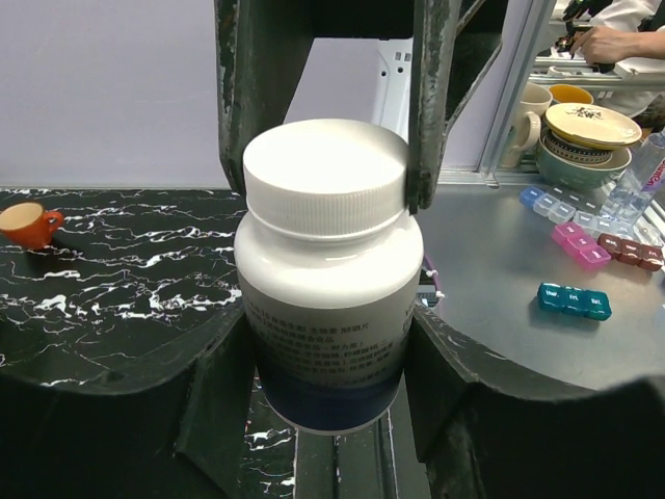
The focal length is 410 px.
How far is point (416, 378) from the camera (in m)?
0.12
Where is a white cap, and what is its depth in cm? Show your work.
Location: (326, 179)
Opposite edges: (245, 179), (404, 179)
Span in pixels = 404 - 245 = 159 px
True span: about 3.5 cm
Depth = focal length * true span / span in pixels = 410 * 3.5 / 159 = 9.0 cm
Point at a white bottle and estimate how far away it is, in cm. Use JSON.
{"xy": [328, 238], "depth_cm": 8.6}
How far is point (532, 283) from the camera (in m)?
0.59
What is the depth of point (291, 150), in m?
0.09
